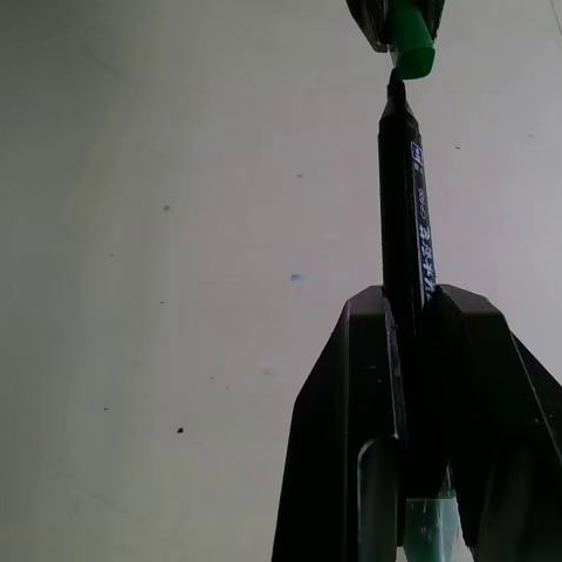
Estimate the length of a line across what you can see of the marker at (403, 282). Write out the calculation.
Actual span: about 1.1 cm
Endpoints: (383, 284), (435, 281)
Span in pixels = sqrt((435 - 383)^2 + (284 - 281)^2) = 52 px
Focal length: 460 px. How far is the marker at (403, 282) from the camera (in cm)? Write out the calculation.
Depth = focal length * actual span / span in pixels = 460 * 1.1 / 52 = 9.7 cm
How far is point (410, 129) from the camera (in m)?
0.107
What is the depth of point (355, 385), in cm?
6.3
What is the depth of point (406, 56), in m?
0.102
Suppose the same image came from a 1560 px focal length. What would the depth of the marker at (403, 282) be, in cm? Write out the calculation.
Depth = focal length * actual span / span in pixels = 1560 * 1.1 / 52 = 33.0 cm
